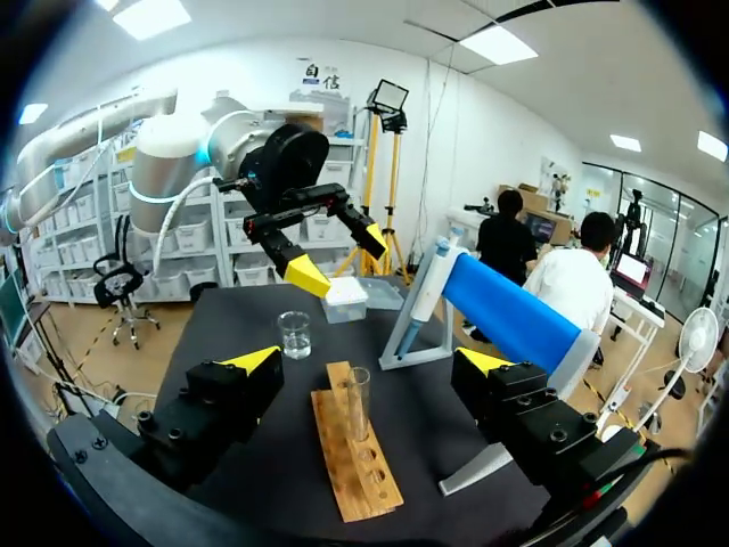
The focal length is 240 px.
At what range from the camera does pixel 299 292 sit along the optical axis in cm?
72.5

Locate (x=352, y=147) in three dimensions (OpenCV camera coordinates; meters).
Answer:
(-0.159, -1.140, 2.118)

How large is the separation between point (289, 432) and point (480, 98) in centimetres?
356.2

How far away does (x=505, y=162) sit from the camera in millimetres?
2816

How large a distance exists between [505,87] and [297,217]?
3607 millimetres

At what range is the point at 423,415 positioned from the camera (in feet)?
1.147

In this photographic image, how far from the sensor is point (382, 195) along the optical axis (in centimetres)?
240.7

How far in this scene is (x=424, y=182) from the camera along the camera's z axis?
2.532m

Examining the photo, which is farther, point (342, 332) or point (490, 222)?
point (490, 222)

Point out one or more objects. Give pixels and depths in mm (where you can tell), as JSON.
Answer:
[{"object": "tip box", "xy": [345, 298], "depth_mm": 591}, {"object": "pipette", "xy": [428, 291], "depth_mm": 330}, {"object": "stand", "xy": [514, 319], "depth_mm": 216}, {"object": "beaker", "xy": [293, 334]}]

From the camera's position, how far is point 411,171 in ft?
8.007

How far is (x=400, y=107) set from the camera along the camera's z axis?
1.569 m

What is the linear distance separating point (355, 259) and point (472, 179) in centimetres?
187.3

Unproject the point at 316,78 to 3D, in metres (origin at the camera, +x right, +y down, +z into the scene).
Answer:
(-0.515, -1.827, 1.771)

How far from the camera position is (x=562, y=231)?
2.568 metres

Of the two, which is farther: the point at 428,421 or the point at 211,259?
the point at 211,259

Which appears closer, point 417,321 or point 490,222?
point 417,321

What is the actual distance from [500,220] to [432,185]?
1274 mm
